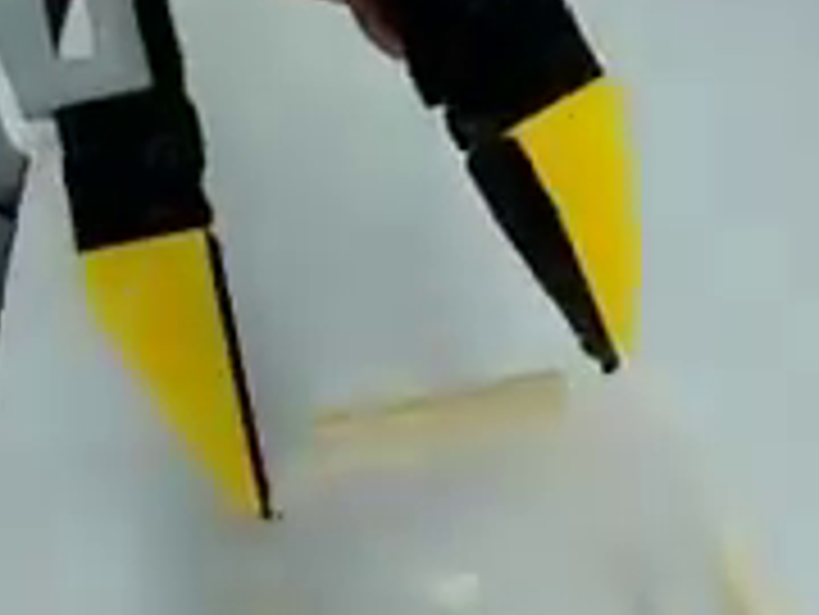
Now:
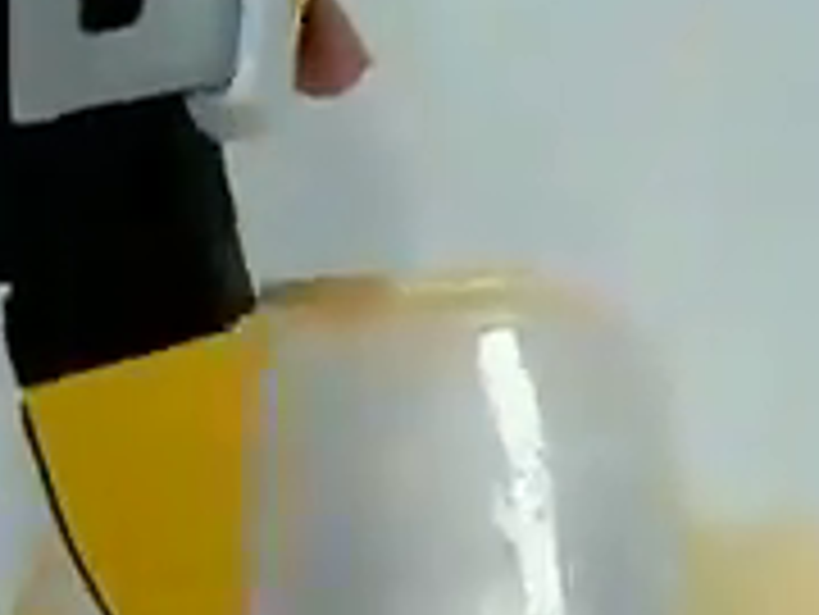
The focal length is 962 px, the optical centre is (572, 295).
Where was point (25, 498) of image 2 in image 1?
[139, 592]
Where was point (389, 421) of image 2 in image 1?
[454, 497]
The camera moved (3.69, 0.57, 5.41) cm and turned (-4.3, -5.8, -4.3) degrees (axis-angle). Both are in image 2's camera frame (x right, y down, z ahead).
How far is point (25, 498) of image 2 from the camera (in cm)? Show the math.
Same point in image 1: (139, 592)
Lens distortion: too large to triangulate
Depth ≈ 22.2 cm
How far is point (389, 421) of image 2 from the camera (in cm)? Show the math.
Same point in image 1: (454, 497)
Lens distortion: small
Without the rotation = (454, 497) rotated by (4.3, 5.8, 4.3) degrees = (541, 416)
Disparity in x = 541 − 389 = 152 px
Pixels from centre = 541 − 572 = -31 px
Depth = (focal length × move right − pixels from centre × move ahead) / disparity = (962 × 3.69 − (-31) × 5.41) / 152 = (3549.78 − (-167.71)) / 152 = 3717.49 / 152 = 24.5 cm
